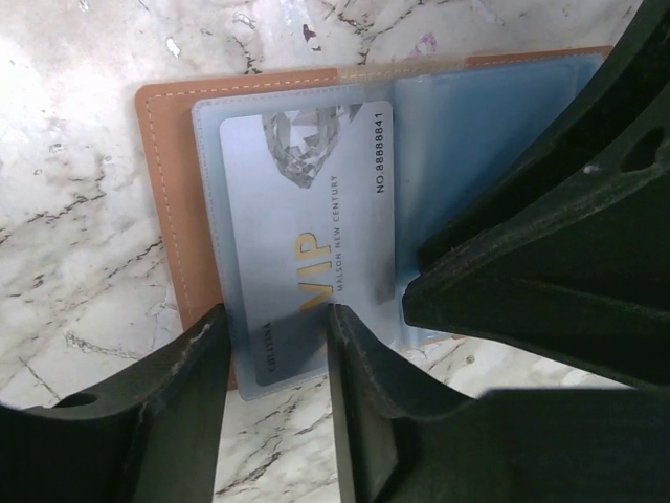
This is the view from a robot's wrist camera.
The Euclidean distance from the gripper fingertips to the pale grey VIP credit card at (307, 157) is 51 millimetres.
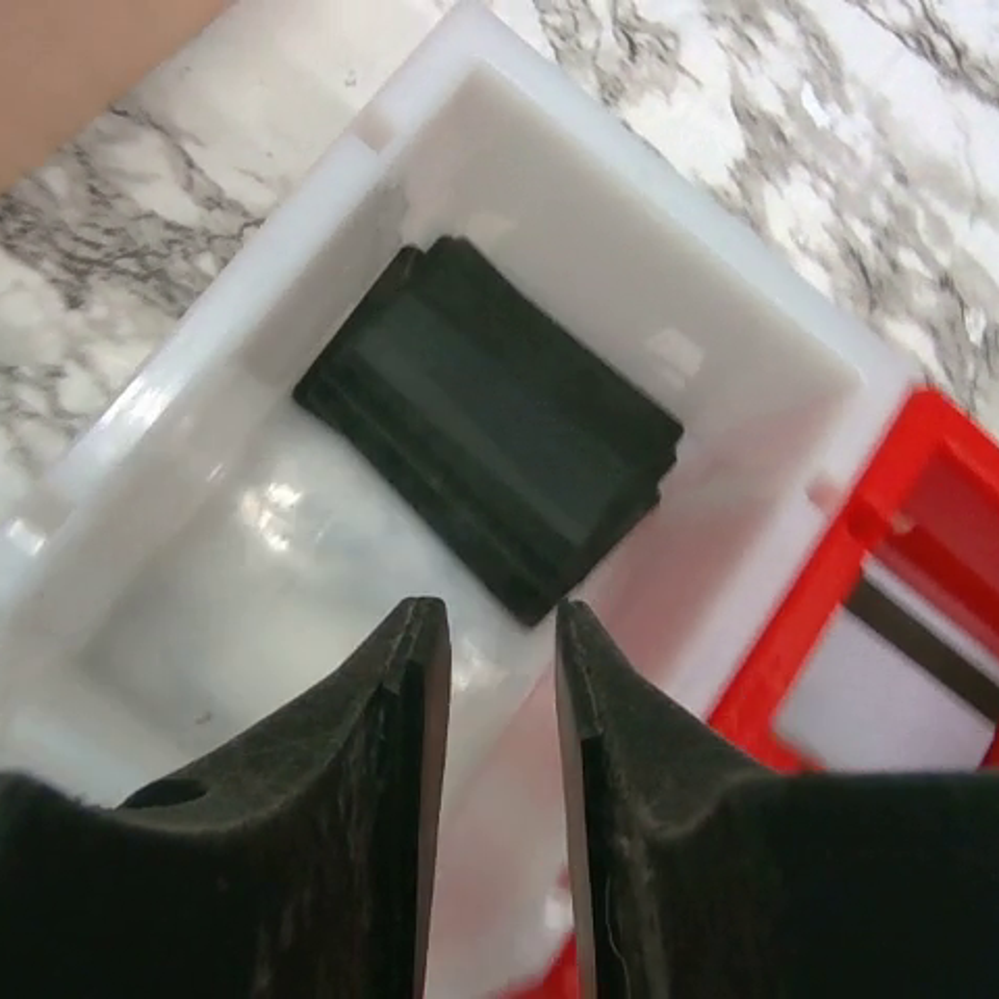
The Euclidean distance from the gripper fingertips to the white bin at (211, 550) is 107 millimetres.
